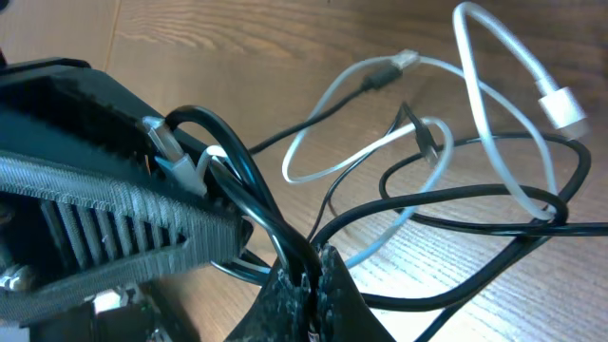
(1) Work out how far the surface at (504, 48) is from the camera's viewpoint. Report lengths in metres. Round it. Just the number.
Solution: 0.20
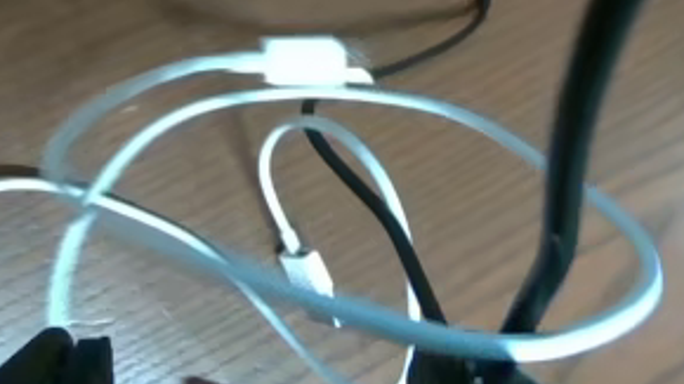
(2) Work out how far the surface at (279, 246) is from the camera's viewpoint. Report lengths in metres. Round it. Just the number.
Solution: 0.24
